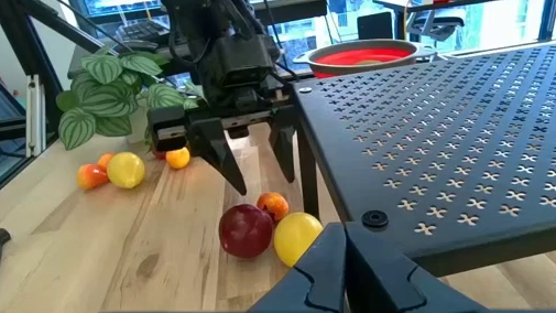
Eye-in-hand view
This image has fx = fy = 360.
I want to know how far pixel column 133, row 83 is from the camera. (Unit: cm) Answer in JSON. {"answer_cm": 59.2}
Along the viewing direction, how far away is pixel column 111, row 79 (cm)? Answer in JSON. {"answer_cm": 57.5}
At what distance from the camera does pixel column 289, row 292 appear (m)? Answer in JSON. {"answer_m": 0.063}
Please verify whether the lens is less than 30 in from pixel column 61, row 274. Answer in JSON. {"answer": true}
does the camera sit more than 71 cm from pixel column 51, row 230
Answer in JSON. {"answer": false}
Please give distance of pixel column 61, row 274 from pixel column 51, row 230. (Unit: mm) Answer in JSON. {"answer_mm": 98}
